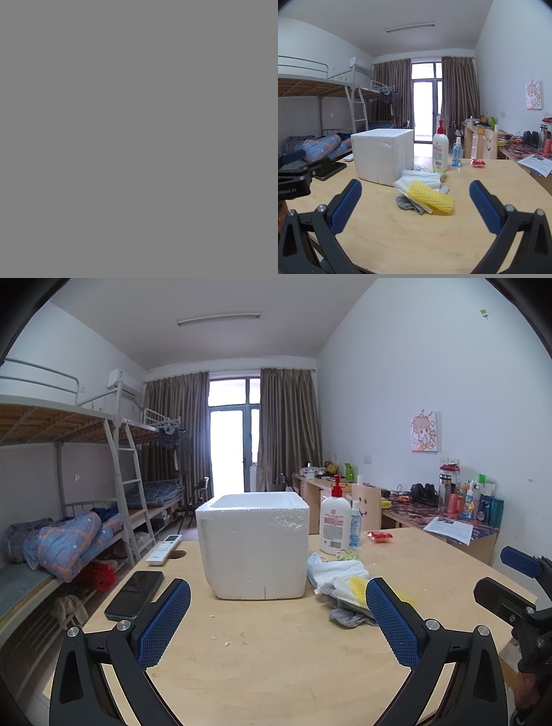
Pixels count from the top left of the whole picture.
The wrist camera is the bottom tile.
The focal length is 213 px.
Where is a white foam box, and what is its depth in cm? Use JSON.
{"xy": [256, 544], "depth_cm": 31.2}
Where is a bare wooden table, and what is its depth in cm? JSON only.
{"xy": [276, 657], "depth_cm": 22.2}
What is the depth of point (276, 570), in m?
0.326
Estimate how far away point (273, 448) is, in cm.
349.1
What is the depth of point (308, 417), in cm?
341.9
